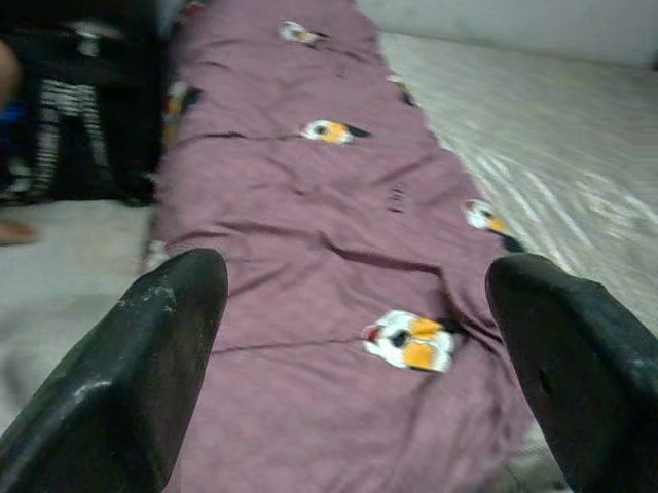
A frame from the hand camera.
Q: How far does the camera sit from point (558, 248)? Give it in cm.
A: 69.2 cm.
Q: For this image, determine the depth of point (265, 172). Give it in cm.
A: 66.2 cm.
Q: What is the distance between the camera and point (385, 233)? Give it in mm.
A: 591 mm.
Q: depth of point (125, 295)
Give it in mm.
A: 72 mm.
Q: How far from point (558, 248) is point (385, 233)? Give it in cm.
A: 31.8 cm.
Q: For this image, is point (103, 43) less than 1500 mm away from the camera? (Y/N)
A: Y.
